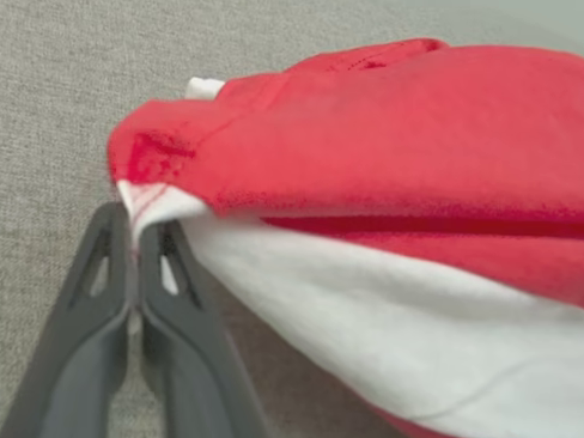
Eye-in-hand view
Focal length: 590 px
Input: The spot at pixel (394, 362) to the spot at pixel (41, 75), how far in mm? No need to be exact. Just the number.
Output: 142
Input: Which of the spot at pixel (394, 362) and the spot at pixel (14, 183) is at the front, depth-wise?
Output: spot at pixel (394, 362)
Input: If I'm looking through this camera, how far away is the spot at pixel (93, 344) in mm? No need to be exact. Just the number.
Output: 70
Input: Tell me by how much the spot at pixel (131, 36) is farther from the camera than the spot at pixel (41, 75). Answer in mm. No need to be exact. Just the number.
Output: 39
